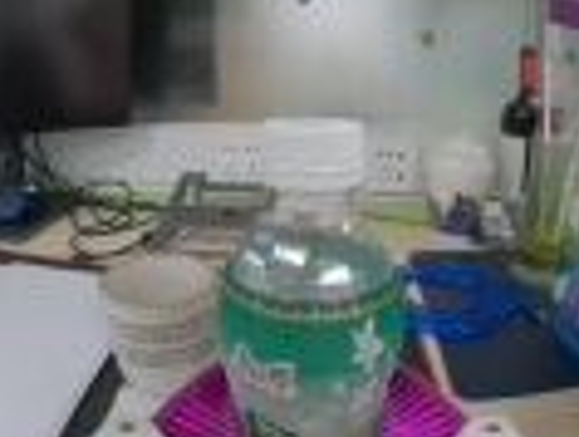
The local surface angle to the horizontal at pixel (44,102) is 89 deg.
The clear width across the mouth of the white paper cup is 8.0 cm.
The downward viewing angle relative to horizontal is 20 deg.
